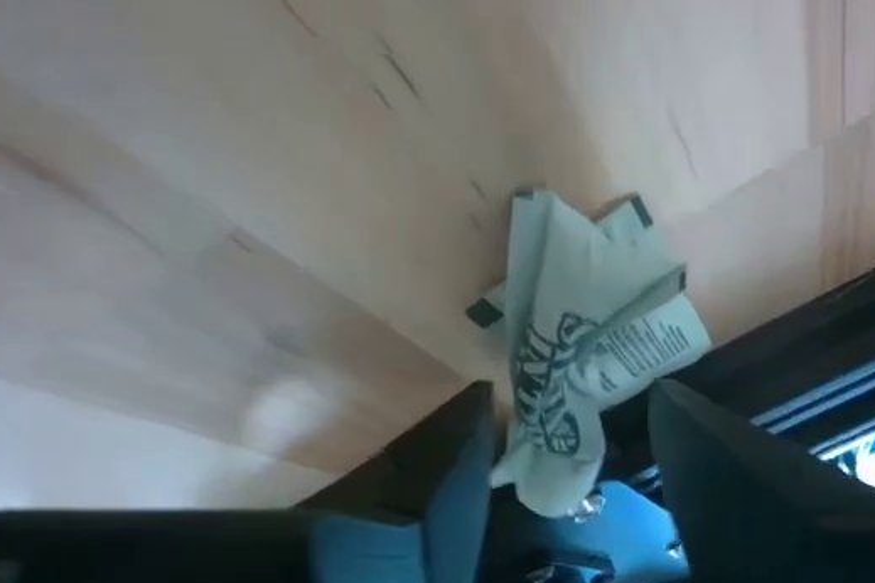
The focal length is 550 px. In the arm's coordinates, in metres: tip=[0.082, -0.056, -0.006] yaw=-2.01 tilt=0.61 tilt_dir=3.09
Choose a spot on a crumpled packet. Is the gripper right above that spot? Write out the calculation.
Crumpled packet: at (580, 337)
Going straight down, the gripper lands at: (575, 399)
Gap right in the picture ≈ 0.001 m
Gap up in the picture ≈ 0.014 m
Picture right, in the arm's axes = (cos(yaw), sin(yaw)) = (cos(-2.01), sin(-2.01)) = (-0.425, -0.905)
Picture up, in the arm's axes = (-sin(yaw), cos(yaw)) = (0.905, -0.425)
Move = gap right × picture right + gap up × picture up = 0.001 × (-0.425, -0.905) + 0.014 × (0.905, -0.425) = (0.012, -0.007) m
Target = tip + move = (0.082, -0.056) + (0.012, -0.007) = (0.094, -0.063) m
Length of the move = √(0.012² + (-0.007)²) = 0.014 m
Lined up (within 0.02 m)? 0.014 < 0.02, so yes
